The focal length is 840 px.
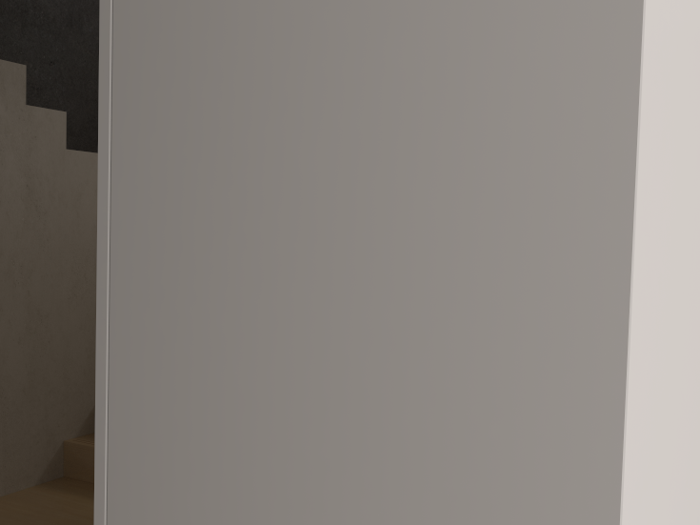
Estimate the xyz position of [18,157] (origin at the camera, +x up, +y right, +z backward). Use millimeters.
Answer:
(481, -1518, -3801)

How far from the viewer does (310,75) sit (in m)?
0.85

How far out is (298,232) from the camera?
0.86 metres

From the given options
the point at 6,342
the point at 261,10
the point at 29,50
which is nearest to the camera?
the point at 261,10

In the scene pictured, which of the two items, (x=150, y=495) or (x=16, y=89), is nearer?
(x=150, y=495)

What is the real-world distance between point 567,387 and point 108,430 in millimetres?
545

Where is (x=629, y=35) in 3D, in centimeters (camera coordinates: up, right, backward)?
(19, 23, -71)

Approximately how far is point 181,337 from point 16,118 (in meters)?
3.23

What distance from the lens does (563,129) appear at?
0.74m

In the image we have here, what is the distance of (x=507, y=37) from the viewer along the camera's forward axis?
0.76 meters

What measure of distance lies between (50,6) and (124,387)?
15.0 ft

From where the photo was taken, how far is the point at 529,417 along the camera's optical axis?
2.48 ft

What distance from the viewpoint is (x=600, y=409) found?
28.6 inches

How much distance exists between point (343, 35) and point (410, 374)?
336 mm

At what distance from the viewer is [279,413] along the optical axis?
0.87 meters

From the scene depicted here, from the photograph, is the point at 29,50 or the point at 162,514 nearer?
the point at 162,514

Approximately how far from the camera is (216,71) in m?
0.90

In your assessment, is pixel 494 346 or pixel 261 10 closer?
pixel 494 346

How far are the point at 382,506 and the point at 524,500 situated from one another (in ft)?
0.46

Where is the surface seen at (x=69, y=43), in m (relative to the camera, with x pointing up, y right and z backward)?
(1.34, -1.72, -5.09)

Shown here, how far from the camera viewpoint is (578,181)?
732 mm

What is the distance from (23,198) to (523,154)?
3504mm

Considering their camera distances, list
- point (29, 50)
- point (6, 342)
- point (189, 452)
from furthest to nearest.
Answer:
1. point (29, 50)
2. point (6, 342)
3. point (189, 452)
